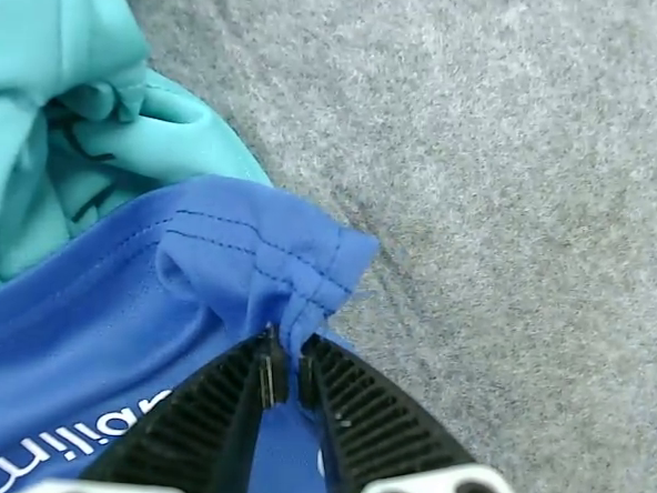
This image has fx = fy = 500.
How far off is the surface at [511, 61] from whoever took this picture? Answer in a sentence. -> The camera is 172 mm from the surface at [511, 61].
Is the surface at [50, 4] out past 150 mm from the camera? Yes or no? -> no
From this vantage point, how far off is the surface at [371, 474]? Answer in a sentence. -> It's 81 mm away.
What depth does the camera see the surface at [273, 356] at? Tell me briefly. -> Depth: 118 mm.
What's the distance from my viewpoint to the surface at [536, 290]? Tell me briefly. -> Maybe 188 mm.
